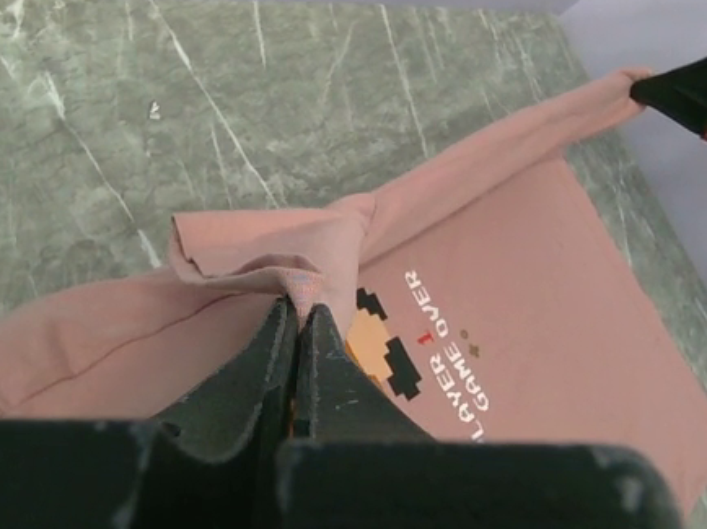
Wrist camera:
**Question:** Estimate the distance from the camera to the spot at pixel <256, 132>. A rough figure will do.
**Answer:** It's roughly 44cm from the lens.

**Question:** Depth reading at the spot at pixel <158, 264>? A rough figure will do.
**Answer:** 36cm.

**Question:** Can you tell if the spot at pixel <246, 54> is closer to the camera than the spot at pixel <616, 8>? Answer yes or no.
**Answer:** Yes.

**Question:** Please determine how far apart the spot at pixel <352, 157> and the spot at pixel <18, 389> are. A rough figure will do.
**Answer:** That's roughly 30cm.

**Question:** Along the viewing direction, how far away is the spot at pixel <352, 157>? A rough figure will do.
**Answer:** Its depth is about 49cm.

